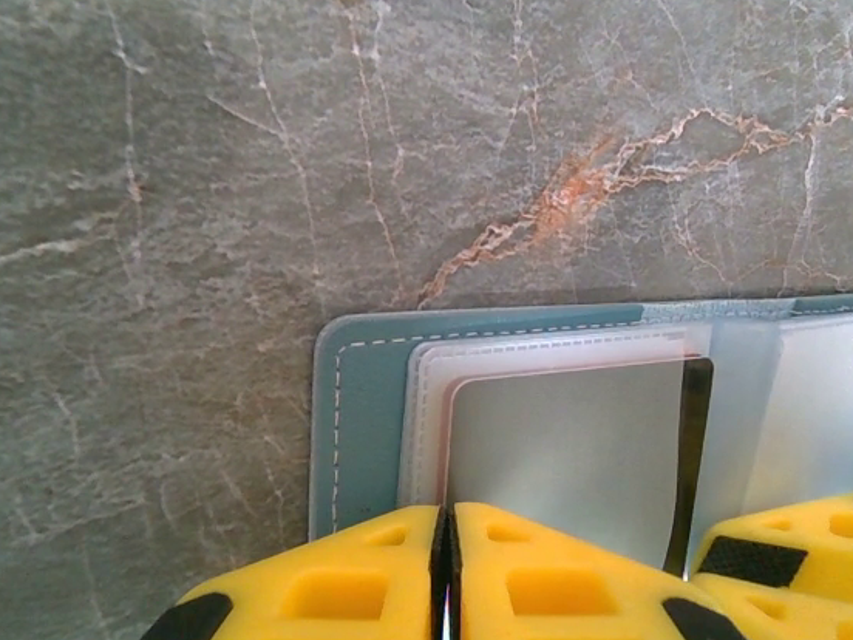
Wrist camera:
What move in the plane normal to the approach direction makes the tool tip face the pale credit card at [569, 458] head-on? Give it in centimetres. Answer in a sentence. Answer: For a straight-on approach to the pale credit card at [569, 458], shift the end effector 2.1 centimetres right and 0.5 centimetres up.
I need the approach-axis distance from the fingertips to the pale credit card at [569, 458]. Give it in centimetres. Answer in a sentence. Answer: Ignoring sideways offset, the pale credit card at [569, 458] is ahead of the fingertips along the approach axis by 1.1 centimetres.
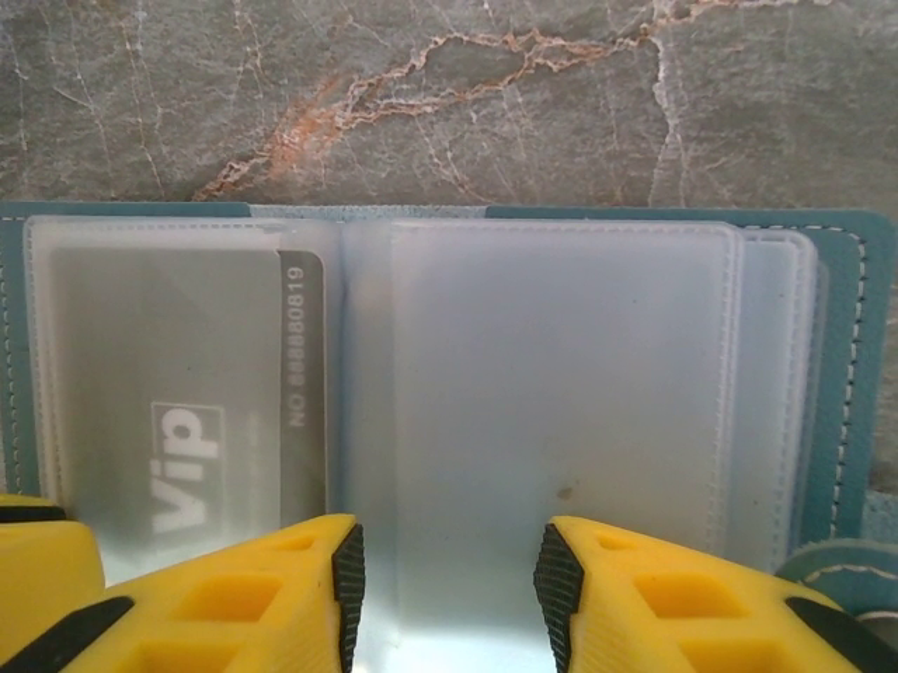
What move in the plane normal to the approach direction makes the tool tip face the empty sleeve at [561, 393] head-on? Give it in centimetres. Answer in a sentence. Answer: For a straight-on approach to the empty sleeve at [561, 393], shift the end effector 1.6 centimetres right and 2.6 centimetres up.
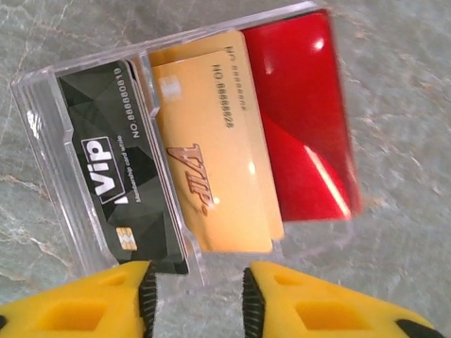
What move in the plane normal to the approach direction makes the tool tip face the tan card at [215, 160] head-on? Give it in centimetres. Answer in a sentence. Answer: For a straight-on approach to the tan card at [215, 160], shift the end effector 0.6 centimetres right and 0.0 centimetres up.
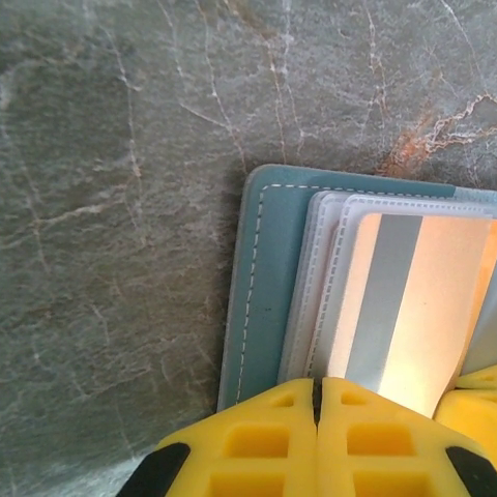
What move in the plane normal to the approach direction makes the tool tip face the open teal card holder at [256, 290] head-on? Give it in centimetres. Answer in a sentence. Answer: For a straight-on approach to the open teal card holder at [256, 290], shift the end effector 1.3 centimetres left and 2.7 centimetres up.
